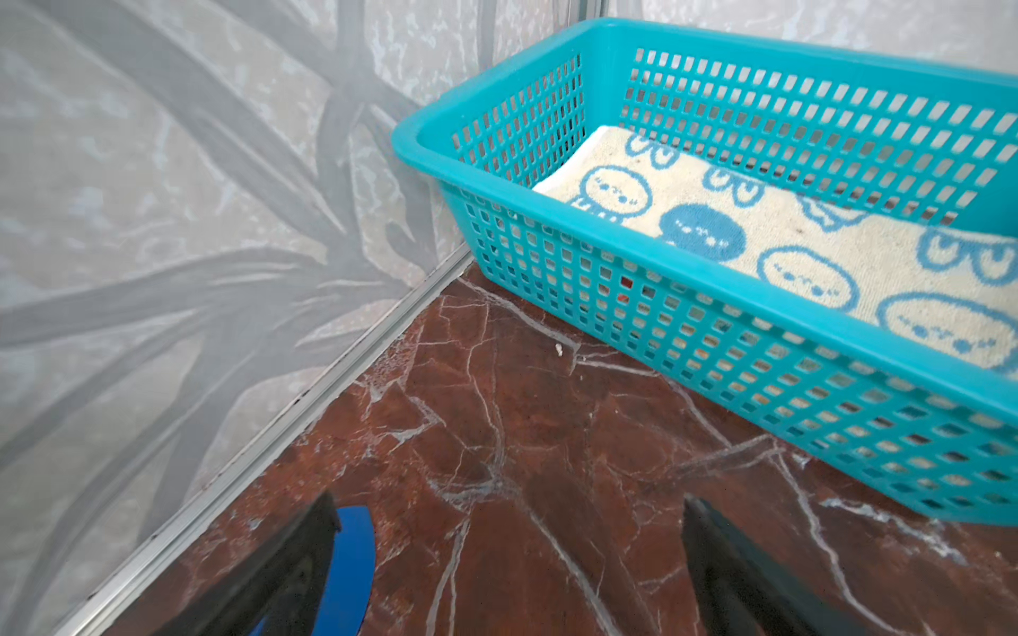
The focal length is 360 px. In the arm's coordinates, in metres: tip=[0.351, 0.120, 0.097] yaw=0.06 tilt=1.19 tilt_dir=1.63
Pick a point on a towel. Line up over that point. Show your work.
Towel: at (924, 281)
Going straight down, the gripper lands at: (507, 578)
Gap right in the picture ~ 0.221 m
Gap up in the picture ~ 0.110 m
Picture right, in the arm's axes = (cos(yaw), sin(yaw)) = (cos(0.06), sin(0.06)) = (0.998, 0.060)
Picture up, in the arm's axes = (-sin(yaw), cos(yaw)) = (-0.060, 0.998)
Move = gap right * picture right + gap up * picture up = 0.221 * (0.998, 0.060) + 0.110 * (-0.060, 0.998) = (0.214, 0.123) m
Target = tip + move = (0.351, 0.120) + (0.214, 0.123) = (0.565, 0.243) m
Length of the move = sqrt(0.214**2 + 0.123**2) = 0.247 m
Lined up already (within 0.02 m)? 0.247 >= 0.02, so no
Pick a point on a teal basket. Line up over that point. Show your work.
Teal basket: at (882, 135)
Going straight down, the gripper lands at: (507, 578)
Gap right in the picture ~ 0.263 m
Gap up in the picture ~ 0.224 m
Picture right, in the arm's axes = (cos(yaw), sin(yaw)) = (cos(0.06), sin(0.06)) = (0.998, 0.060)
Picture up, in the arm's axes = (-sin(yaw), cos(yaw)) = (-0.060, 0.998)
Move = gap right * picture right + gap up * picture up = 0.263 * (0.998, 0.060) + 0.224 * (-0.060, 0.998) = (0.249, 0.239) m
Target = tip + move = (0.351, 0.120) + (0.249, 0.239) = (0.600, 0.359) m
Length of the move = sqrt(0.249**2 + 0.239**2) = 0.345 m
Lined up already (within 0.02 m)? 0.345 >= 0.02, so no
